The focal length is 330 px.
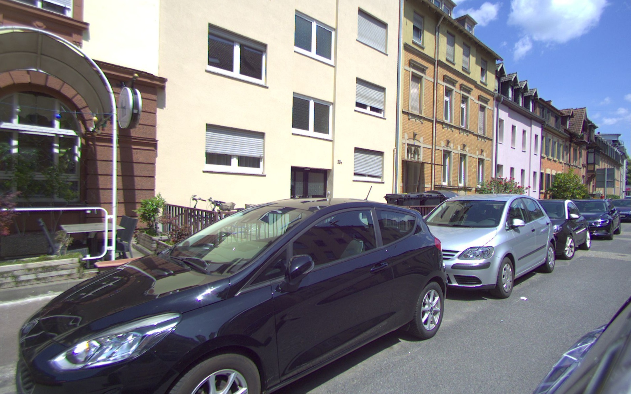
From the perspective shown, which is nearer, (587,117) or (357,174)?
(357,174)

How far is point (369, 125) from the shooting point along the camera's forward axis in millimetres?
13620

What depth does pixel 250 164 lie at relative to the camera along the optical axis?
413 inches

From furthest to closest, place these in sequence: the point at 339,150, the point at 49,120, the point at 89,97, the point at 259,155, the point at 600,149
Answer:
the point at 600,149 → the point at 339,150 → the point at 259,155 → the point at 49,120 → the point at 89,97

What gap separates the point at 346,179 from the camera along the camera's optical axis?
12.8 meters

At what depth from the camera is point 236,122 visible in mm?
9765

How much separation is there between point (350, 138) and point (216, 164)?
18.6 ft

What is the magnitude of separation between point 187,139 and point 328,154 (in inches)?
209

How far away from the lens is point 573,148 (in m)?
36.5

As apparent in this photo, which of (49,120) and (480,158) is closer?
(49,120)

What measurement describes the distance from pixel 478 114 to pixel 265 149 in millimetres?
15958

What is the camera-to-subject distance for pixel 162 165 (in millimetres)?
8412

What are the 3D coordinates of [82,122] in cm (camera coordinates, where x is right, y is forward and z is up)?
(-508, 724, 152)

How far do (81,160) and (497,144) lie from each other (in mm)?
23330

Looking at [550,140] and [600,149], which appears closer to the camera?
[550,140]

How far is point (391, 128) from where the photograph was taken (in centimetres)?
1464

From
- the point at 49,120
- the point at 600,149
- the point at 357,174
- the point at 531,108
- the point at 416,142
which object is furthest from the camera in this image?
the point at 600,149

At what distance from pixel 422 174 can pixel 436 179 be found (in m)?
1.27

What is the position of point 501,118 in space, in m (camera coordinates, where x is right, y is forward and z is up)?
(13.37, 22.99, 5.08)

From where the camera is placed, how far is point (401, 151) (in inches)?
595

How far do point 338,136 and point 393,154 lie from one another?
3.53m

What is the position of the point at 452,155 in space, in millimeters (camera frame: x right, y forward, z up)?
(7811, 18125, 2033)

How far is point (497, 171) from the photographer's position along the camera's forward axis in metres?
22.2
